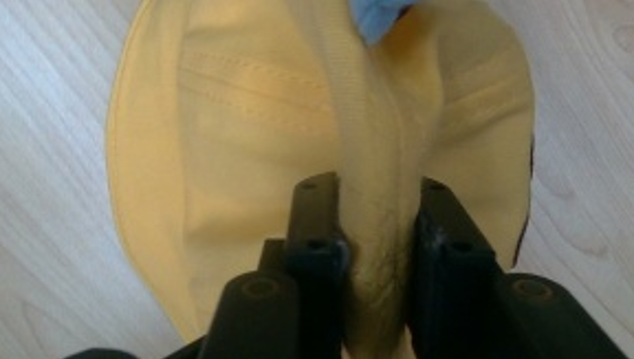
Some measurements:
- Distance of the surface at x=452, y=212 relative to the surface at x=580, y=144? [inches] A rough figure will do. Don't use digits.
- six inches
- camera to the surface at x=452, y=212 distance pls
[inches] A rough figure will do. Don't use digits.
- three inches
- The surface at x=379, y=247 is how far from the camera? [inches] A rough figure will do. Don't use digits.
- three inches
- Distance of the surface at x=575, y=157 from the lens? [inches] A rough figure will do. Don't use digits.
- eight inches
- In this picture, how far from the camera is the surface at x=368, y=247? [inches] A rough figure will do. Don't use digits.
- three inches
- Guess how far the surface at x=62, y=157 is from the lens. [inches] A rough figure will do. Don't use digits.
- eight inches
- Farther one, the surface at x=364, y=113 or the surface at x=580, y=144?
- the surface at x=580, y=144
